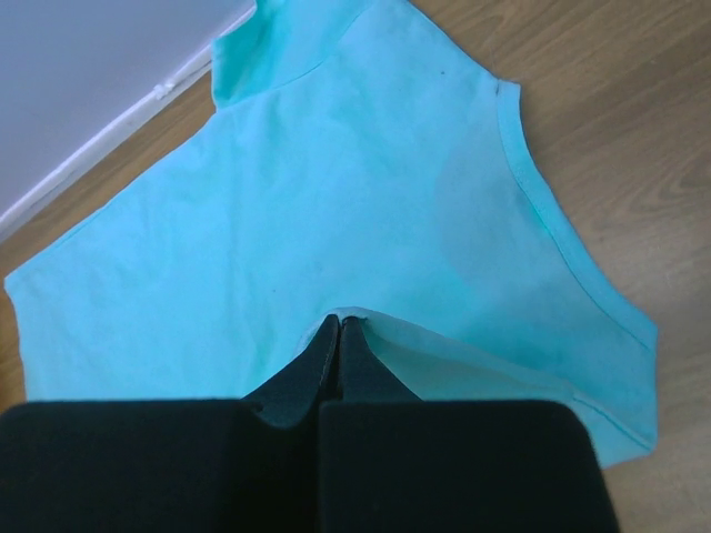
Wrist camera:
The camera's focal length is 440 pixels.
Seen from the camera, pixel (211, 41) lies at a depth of 43 cm.
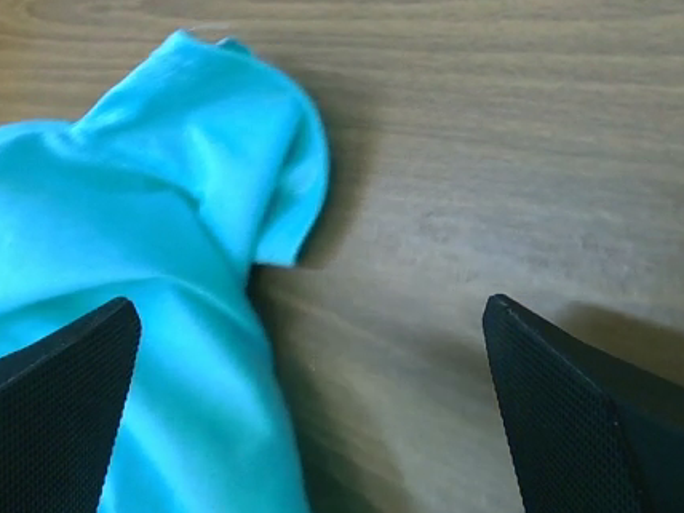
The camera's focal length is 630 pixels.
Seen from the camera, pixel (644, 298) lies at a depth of 16 cm.
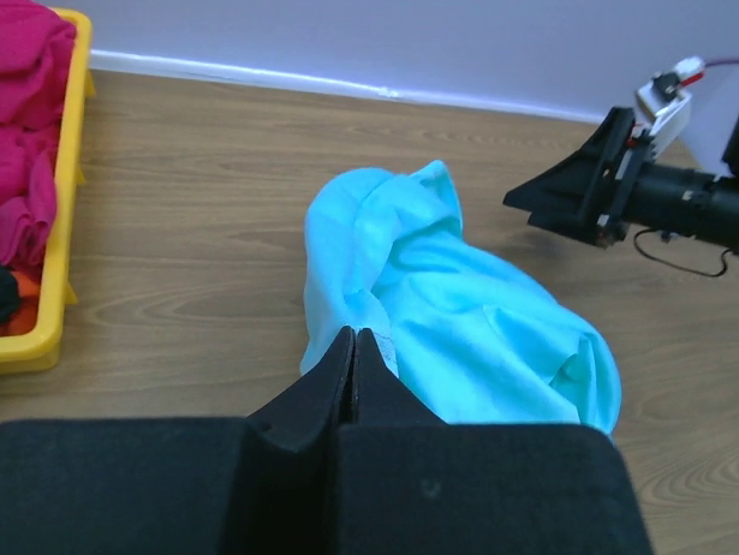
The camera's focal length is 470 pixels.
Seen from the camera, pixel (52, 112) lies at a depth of 43 cm.
